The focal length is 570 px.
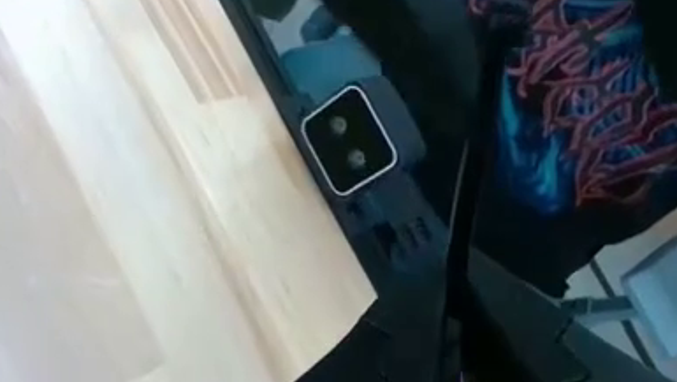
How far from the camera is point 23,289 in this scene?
202mm

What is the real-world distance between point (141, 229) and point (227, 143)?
64mm

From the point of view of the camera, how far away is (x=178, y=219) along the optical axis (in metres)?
0.249

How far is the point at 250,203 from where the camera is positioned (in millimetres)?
276

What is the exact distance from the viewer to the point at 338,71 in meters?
0.337

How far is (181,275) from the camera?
0.239 m

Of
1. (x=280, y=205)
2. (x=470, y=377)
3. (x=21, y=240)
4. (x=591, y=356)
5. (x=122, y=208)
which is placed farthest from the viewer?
(x=280, y=205)

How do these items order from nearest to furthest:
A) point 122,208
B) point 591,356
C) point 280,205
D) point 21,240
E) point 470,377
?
point 591,356, point 470,377, point 21,240, point 122,208, point 280,205

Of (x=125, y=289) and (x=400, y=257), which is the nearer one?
(x=125, y=289)

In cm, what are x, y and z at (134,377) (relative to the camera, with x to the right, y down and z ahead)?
(-7.2, 6.6, 21.2)

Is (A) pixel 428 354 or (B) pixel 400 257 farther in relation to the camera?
(B) pixel 400 257

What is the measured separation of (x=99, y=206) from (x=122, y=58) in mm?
73

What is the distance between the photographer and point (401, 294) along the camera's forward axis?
8.3 cm

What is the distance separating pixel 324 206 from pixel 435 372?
24.4 cm

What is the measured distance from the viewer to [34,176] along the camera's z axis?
0.219 meters

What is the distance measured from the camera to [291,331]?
262 mm

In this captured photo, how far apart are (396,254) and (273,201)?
7.2cm

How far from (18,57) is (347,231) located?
16.6cm

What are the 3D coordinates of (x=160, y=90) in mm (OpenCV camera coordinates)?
(-81, -46, 270)

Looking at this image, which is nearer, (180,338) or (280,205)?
(180,338)

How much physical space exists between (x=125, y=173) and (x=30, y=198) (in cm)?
3.7

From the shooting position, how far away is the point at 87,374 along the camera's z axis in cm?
20.4

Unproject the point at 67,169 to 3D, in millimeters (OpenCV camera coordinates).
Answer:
(-102, -8, 227)
